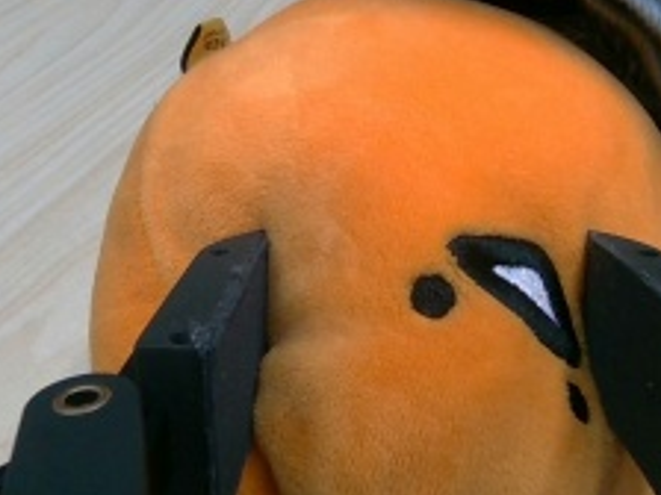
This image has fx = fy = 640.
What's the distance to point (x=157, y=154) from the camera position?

101 mm

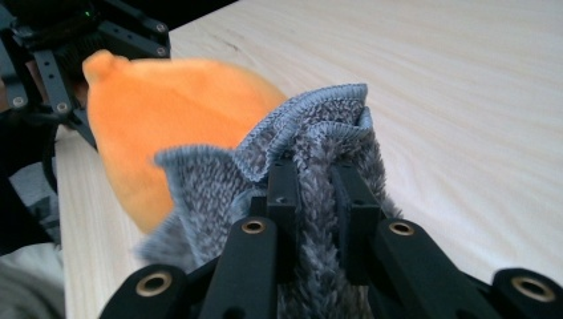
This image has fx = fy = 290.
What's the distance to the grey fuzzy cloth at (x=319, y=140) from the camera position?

92 mm

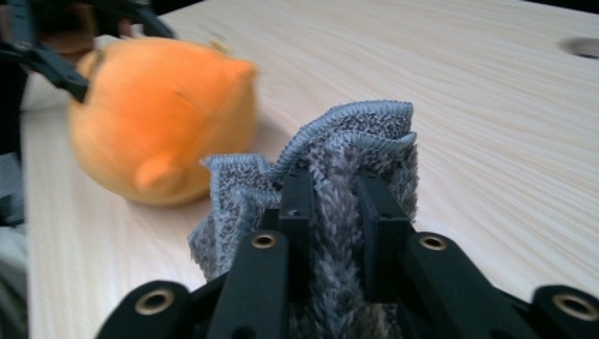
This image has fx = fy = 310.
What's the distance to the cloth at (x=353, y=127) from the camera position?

99 mm

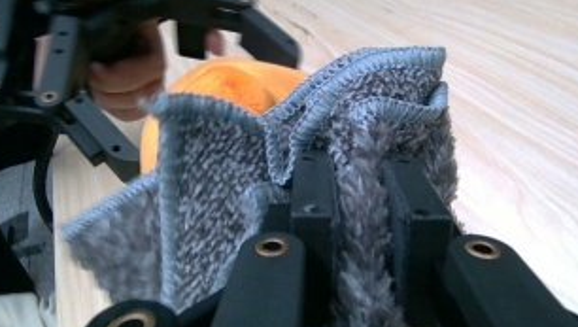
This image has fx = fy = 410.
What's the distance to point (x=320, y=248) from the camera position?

74 mm

